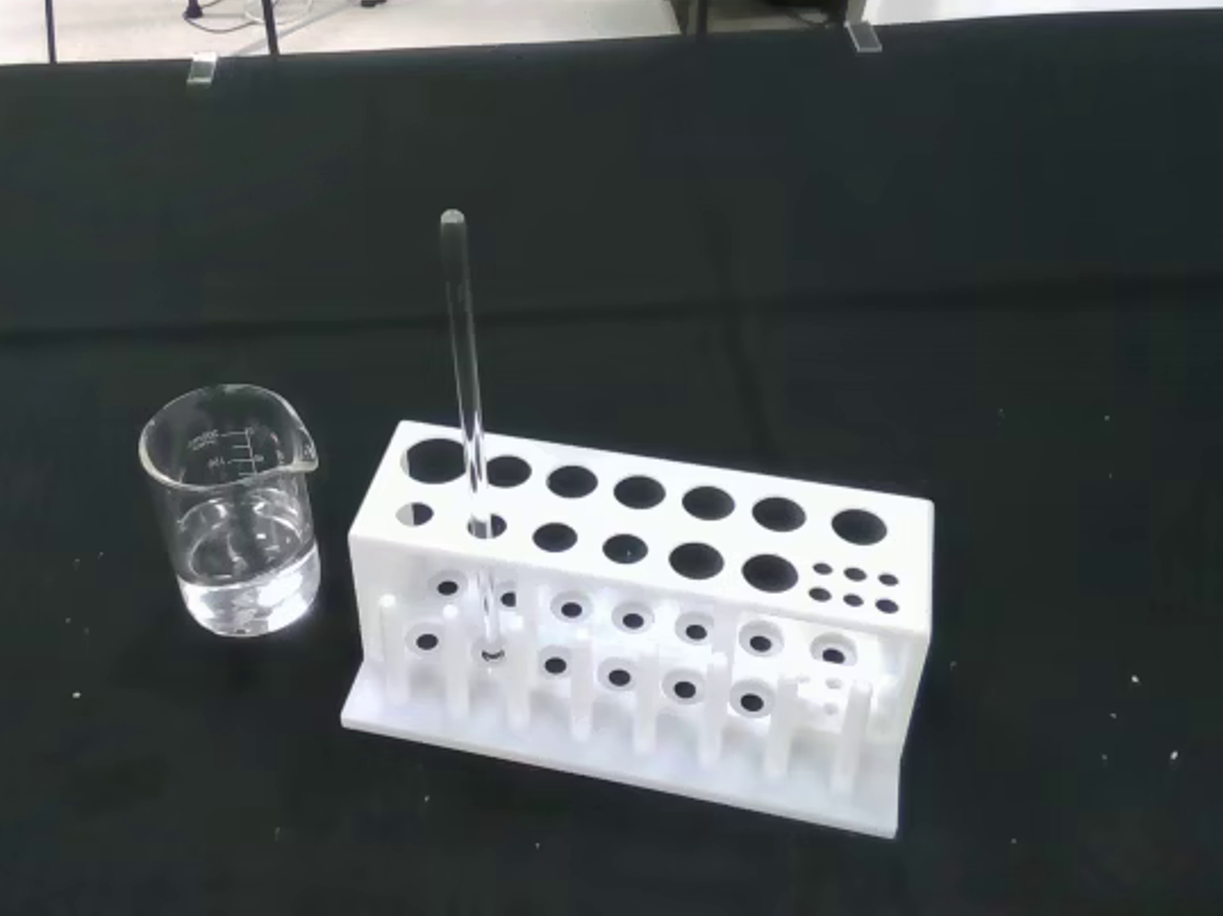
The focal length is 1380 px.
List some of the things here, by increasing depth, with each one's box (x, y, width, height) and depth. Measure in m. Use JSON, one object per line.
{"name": "glass stirring rod", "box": [441, 209, 64, 452], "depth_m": 0.443}
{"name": "white test tube rack", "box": [343, 423, 589, 413], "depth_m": 0.542}
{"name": "glass beaker", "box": [139, 384, 182, 252], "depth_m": 0.642}

